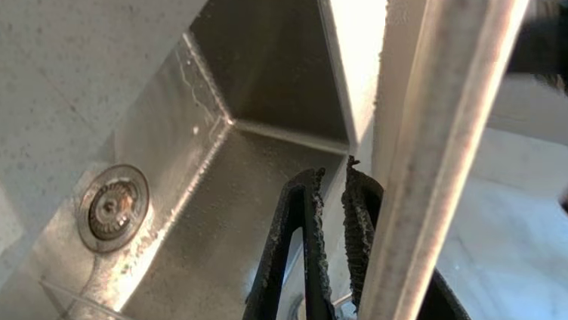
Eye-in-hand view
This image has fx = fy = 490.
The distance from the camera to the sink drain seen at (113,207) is 61.9 centimetres.
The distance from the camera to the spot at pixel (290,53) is 61.4 centimetres.
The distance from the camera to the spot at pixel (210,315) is 64.9 centimetres.
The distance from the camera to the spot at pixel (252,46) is 62.9 centimetres.
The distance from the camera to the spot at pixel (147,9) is 29.2 centimetres.
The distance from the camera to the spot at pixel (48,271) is 54.6 centimetres.
